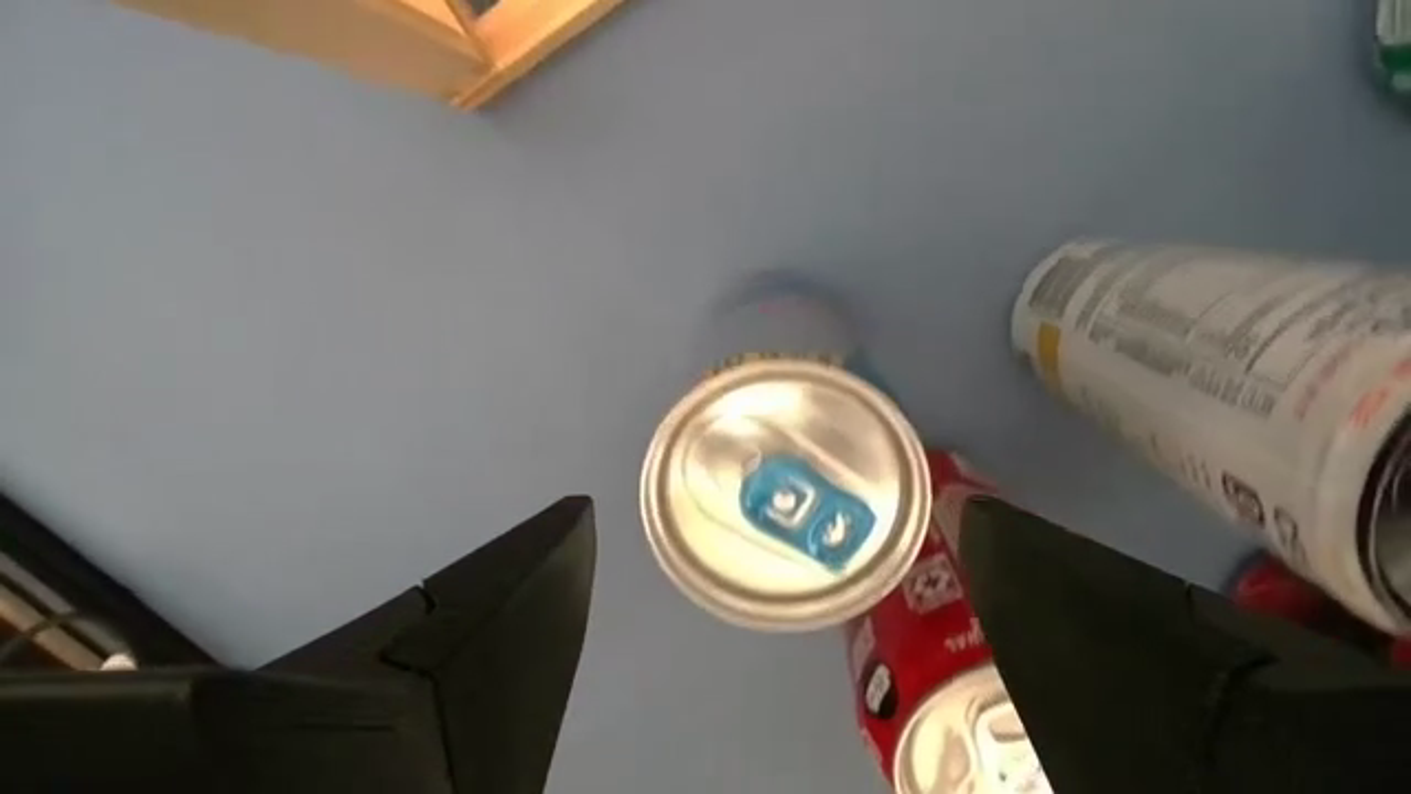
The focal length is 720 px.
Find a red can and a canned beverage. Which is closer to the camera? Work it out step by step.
Red can: pixel (938, 717), depth ≈ 15.4 cm
Canned beverage: pixel (785, 495), depth ≈ 13.1 cm
Compare the depths: 13.1 < 15.4
Answer: canned beverage
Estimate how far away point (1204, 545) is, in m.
0.266
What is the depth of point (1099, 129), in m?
0.229
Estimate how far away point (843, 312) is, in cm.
24.9
